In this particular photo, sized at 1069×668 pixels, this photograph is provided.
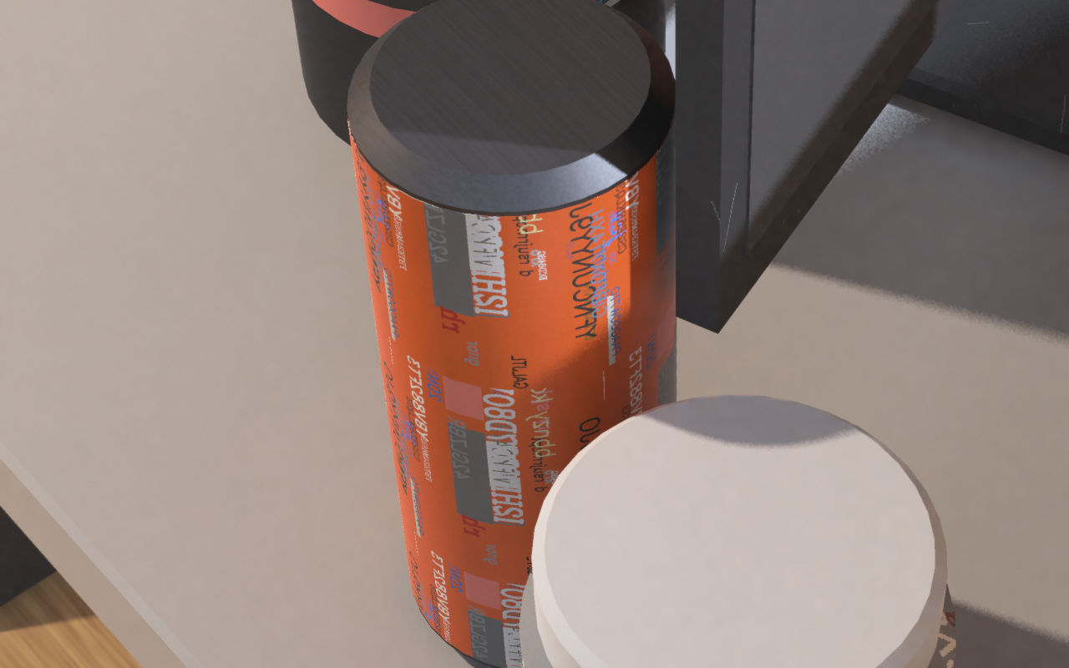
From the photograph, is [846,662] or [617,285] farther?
[617,285]

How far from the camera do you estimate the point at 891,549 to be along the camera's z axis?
0.38 metres

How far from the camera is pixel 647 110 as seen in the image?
1.280ft

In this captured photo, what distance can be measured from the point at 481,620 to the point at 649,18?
166 mm

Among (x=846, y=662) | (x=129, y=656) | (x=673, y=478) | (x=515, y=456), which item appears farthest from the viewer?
(x=129, y=656)

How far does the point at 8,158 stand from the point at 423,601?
172 mm

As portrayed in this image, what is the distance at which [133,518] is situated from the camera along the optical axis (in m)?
0.51

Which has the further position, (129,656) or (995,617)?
(129,656)

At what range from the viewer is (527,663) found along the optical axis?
0.39 metres

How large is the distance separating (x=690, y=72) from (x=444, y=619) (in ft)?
0.48

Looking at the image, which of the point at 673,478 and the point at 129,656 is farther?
the point at 129,656

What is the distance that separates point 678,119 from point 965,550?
154 mm

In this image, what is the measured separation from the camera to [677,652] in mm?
365

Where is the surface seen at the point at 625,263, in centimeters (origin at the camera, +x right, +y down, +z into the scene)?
(1.5, -1.1, 39.9)

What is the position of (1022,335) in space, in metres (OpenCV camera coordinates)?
(0.105, 0.000, 0.532)

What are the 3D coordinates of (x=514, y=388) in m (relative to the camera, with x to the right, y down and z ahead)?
(-0.003, 0.009, 0.412)

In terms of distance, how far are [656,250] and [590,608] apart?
6.6 cm

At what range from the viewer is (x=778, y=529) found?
0.38m

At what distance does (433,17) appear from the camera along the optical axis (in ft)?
1.33

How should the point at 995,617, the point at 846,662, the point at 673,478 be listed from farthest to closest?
the point at 995,617 > the point at 673,478 > the point at 846,662

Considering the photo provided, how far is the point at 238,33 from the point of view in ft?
2.00

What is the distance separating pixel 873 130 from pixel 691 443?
0.668 ft

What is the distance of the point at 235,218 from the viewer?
1.858ft
